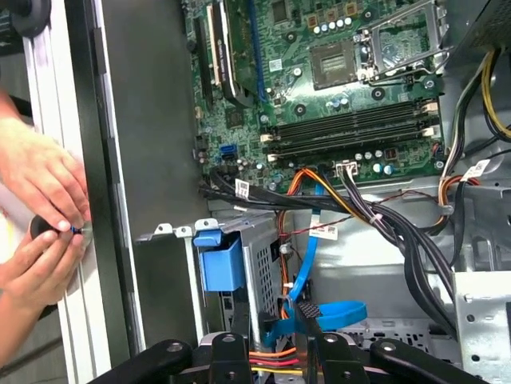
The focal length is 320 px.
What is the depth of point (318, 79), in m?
0.312
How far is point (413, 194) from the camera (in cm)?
29.2
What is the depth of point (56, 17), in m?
0.458
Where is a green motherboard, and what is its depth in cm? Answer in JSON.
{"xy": [286, 103], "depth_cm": 32.6}
